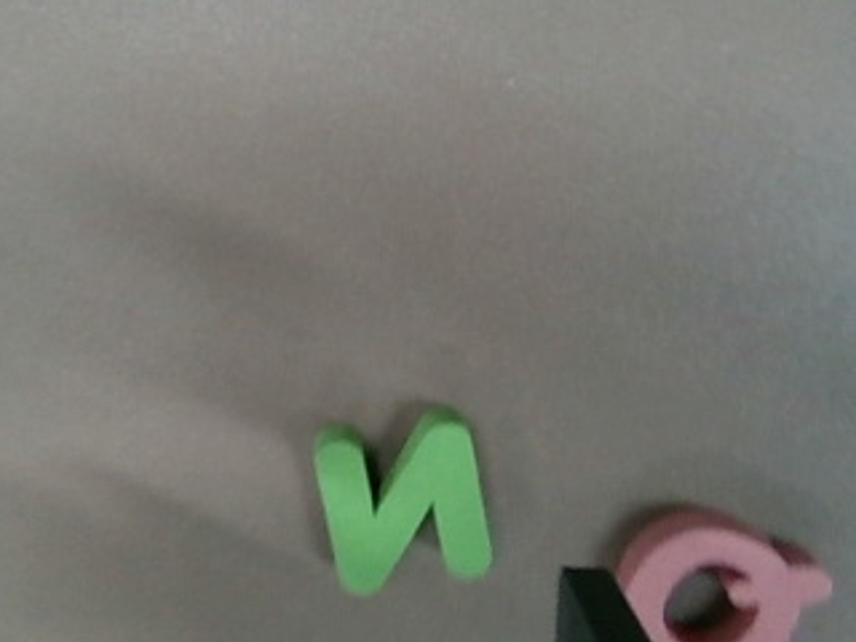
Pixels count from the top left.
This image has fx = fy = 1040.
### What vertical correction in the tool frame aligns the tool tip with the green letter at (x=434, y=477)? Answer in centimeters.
up by 1.3 centimetres

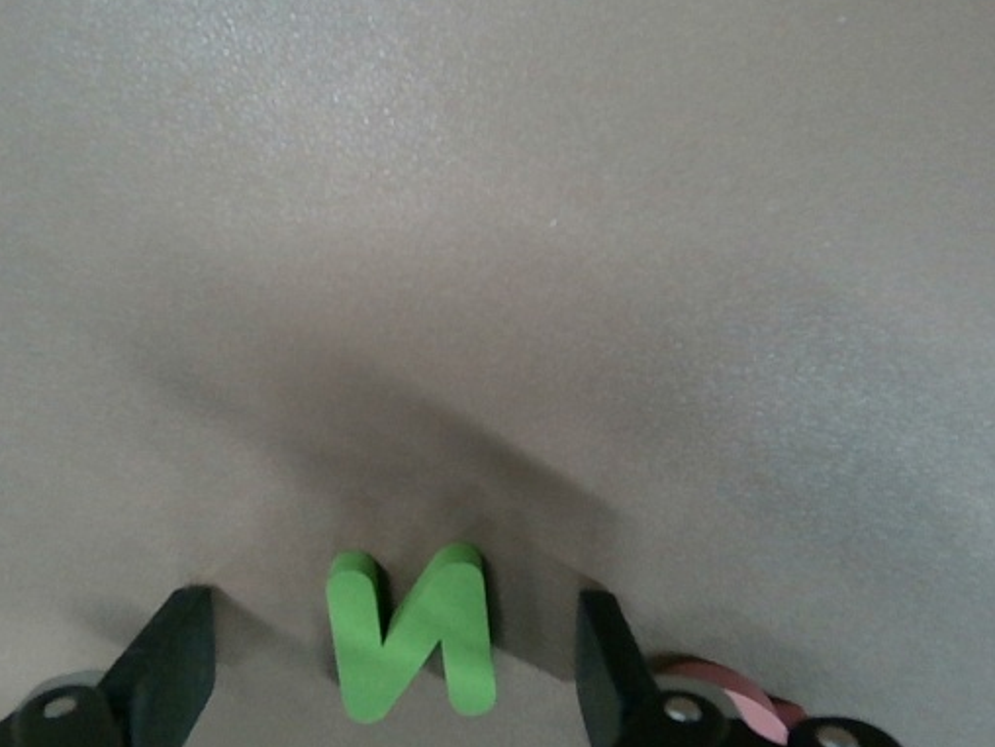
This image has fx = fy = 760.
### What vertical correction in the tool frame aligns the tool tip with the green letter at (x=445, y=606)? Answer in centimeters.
up by 1.8 centimetres

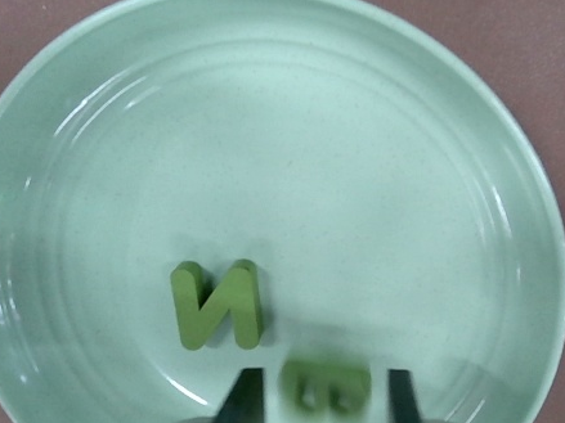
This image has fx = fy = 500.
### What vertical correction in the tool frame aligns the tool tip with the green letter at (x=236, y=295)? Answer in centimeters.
up by 3.8 centimetres

